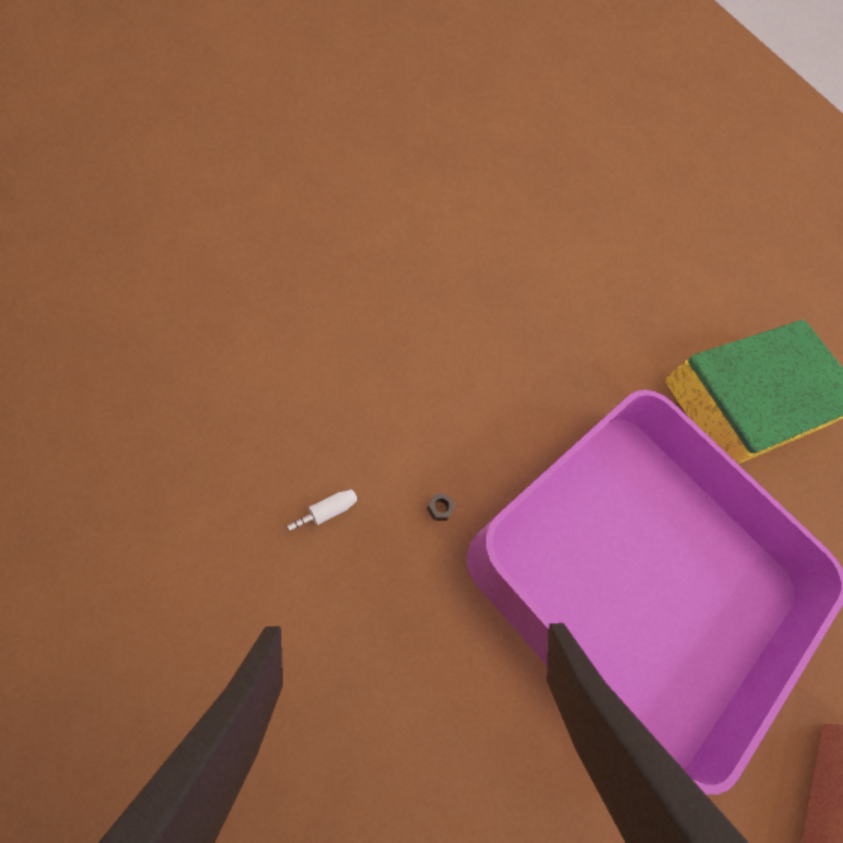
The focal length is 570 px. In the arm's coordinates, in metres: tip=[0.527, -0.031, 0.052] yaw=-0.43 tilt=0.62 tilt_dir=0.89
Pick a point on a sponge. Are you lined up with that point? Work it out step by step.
Sponge: at (760, 390)
Spot straight below the gripper: (363, 676)
Offset right in the image ~ 0.240 m
Offset up in the image ~ 0.161 m
Image right, in the arm's axes = (cos(yaw), sin(yaw)) = (cos(-0.43), sin(-0.43)) = (0.909, -0.417)
Image up, in the arm's axes = (-sin(yaw), cos(yaw)) = (0.417, 0.909)
Move = offset right * image right + offset up * image up = 0.240 * (0.909, -0.417) + 0.161 * (0.417, 0.909) = (0.285, 0.046) m
Target = tip + move = (0.527, -0.031) + (0.285, 0.046) = (0.812, 0.015) m
Length of the move = sqrt(0.285**2 + 0.046**2) = 0.289 m
Lined up (within 0.02 m)? 0.289 >= 0.02, so no
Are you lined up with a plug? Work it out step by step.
Plug: at (325, 509)
Spot straight below the gripper: (363, 676)
Offset right in the image ~ -0.022 m
Offset up in the image ~ 0.077 m
Image right, in the arm's axes = (cos(yaw), sin(yaw)) = (cos(-0.43), sin(-0.43)) = (0.909, -0.417)
Image up, in the arm's axes = (-sin(yaw), cos(yaw)) = (0.417, 0.909)
Move = offset right * image right + offset up * image up = -0.022 * (0.909, -0.417) + 0.077 * (0.417, 0.909) = (0.012, 0.079) m
Target = tip + move = (0.527, -0.031) + (0.012, 0.079) = (0.539, 0.048) m
Length of the move = sqrt(0.012**2 + 0.079**2) = 0.080 m
Lined up (within 0.02 m)? 0.080 >= 0.02, so no
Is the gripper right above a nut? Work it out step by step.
Nut: at (443, 500)
Spot straight below the gripper: (363, 676)
Offset right in the image ~ 0.041 m
Offset up in the image ~ 0.087 m
Image right, in the arm's axes = (cos(yaw), sin(yaw)) = (cos(-0.43), sin(-0.43)) = (0.909, -0.417)
Image up, in the arm's axes = (-sin(yaw), cos(yaw)) = (0.417, 0.909)
Move = offset right * image right + offset up * image up = 0.041 * (0.909, -0.417) + 0.087 * (0.417, 0.909) = (0.074, 0.062) m
Target = tip + move = (0.527, -0.031) + (0.074, 0.062) = (0.601, 0.031) m
Length of the move = sqrt(0.074**2 + 0.062**2) = 0.097 m
Lined up (within 0.02 m)? 0.097 >= 0.02, so no
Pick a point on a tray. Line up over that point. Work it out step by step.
Tray: at (666, 581)
Spot straight below the gripper: (363, 676)
Offset right in the image ~ 0.167 m
Offset up in the image ~ 0.047 m
Image right, in the arm's axes = (cos(yaw), sin(yaw)) = (cos(-0.43), sin(-0.43)) = (0.909, -0.417)
Image up, in the arm's axes = (-sin(yaw), cos(yaw)) = (0.417, 0.909)
Move = offset right * image right + offset up * image up = 0.167 * (0.909, -0.417) + 0.047 * (0.417, 0.909) = (0.171, -0.027) m
Target = tip + move = (0.527, -0.031) + (0.171, -0.027) = (0.698, -0.058) m
Length of the move = sqrt(0.171**2 + (-0.027)**2) = 0.173 m
Lined up to begin with (within 0.02 m)? 0.173 >= 0.02, so no
